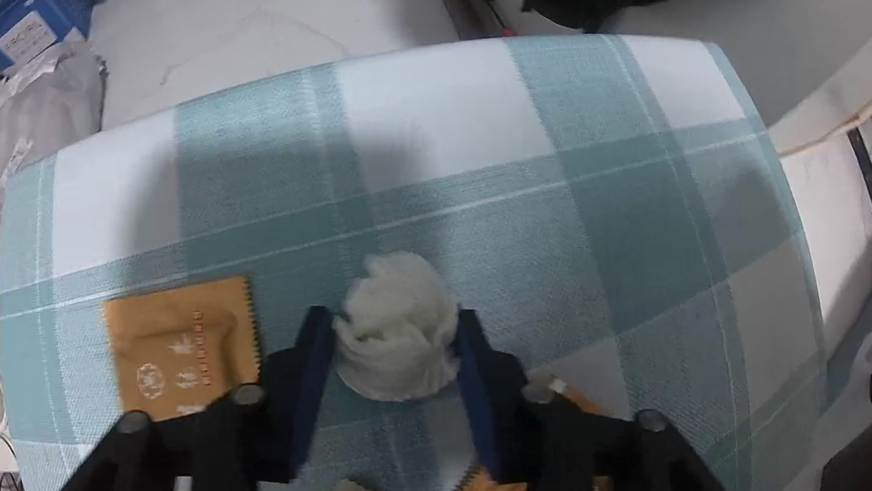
Using column numbers that increase to the right, is the column of the brown sachet at (181, 352) the smaller number compared with the crumpled white tissue?
Yes.
After a horizontal flip of the picture, which one should I tell a viewer is the leftmost, the brown sachet at (181, 352) or the crumpled white tissue?
The crumpled white tissue.
